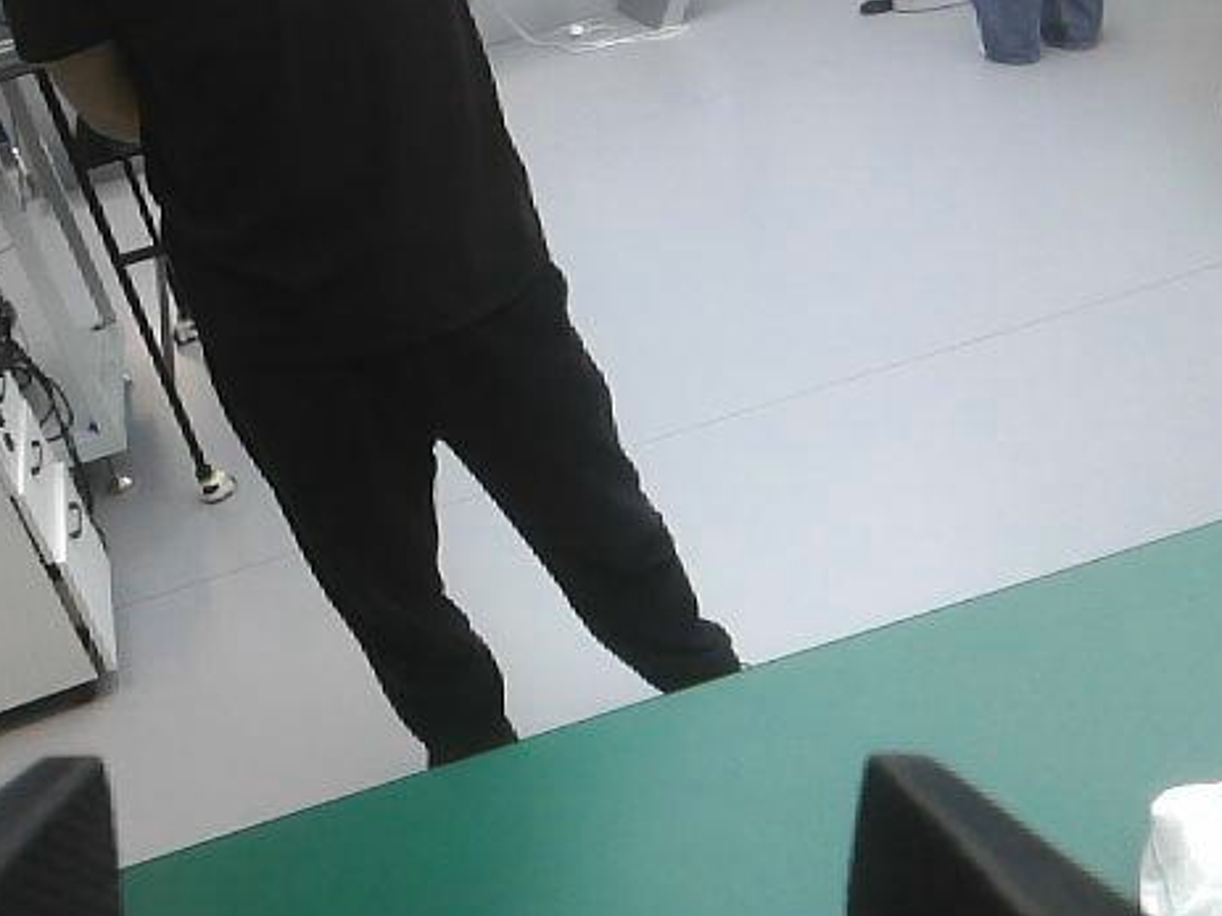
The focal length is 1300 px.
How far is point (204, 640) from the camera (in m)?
2.479
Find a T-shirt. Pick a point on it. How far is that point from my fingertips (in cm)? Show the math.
Where the fingertips would meet: pixel (496, 844), depth ≈ 12.0 cm
T-shirt: pixel (336, 172), depth ≈ 120.8 cm
Forward = object depth - fingertip depth = 120.8 - 12.0 = 108.8 cm
Right of the fingertips ≈ -13.3 cm
Down from the fingertips ≈ -33.7 cm
Total distance = sqrt(forward^2 + right^2 + down^2) = sqrt(108.8^2 + (-13.3)^2 + (-33.7)^2) = 114.7 cm
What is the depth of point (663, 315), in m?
3.114
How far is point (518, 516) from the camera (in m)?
1.492
